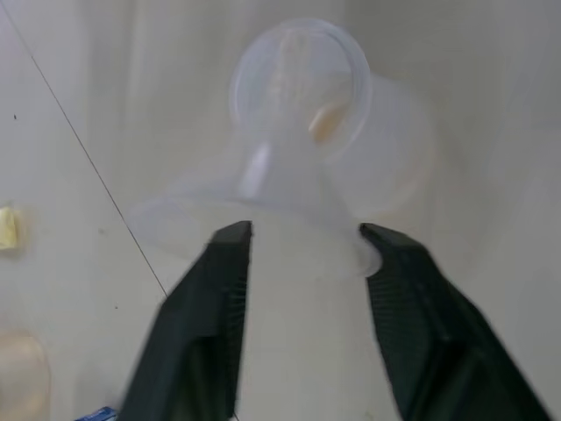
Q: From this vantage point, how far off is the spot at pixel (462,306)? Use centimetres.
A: 6.8 cm
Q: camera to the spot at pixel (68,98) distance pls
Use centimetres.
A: 38.0 cm
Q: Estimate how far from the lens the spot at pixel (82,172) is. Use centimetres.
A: 36.7 cm
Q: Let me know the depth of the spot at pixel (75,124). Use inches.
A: 14.7 in
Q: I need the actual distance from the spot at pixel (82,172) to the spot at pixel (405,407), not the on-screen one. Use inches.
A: 15.2 in
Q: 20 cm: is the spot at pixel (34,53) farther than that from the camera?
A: Yes
